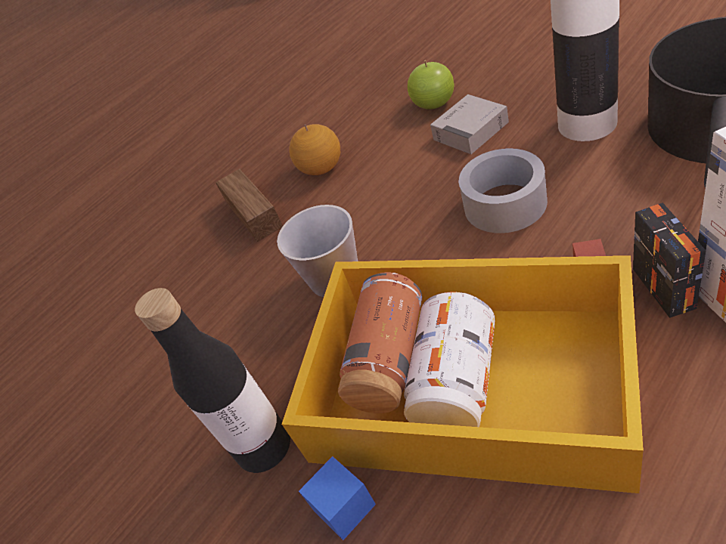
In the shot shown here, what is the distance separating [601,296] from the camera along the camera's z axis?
25.26 inches

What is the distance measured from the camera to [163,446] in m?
0.69

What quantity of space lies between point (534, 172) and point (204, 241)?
0.46m

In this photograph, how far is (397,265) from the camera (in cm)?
67.9

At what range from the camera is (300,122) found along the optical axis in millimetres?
1071

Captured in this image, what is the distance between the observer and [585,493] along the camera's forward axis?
0.54 meters

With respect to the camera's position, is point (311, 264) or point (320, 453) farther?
point (311, 264)

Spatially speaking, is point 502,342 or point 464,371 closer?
point 464,371

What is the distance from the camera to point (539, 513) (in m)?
0.54

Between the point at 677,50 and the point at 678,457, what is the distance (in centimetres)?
53.3

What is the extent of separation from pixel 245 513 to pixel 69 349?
1.231 ft

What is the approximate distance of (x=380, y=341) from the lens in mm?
595

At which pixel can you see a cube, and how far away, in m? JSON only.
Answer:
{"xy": [337, 497], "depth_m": 0.554}

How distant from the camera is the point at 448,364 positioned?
1.885ft

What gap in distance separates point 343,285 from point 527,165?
0.28 metres

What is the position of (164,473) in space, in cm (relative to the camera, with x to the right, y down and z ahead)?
(-20.7, 21.0, 66.9)

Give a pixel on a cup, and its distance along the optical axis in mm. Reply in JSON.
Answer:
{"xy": [316, 240], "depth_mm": 797}

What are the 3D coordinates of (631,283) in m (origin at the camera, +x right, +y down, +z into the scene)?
(0.243, 0.011, 0.584)

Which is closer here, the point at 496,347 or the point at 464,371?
the point at 464,371
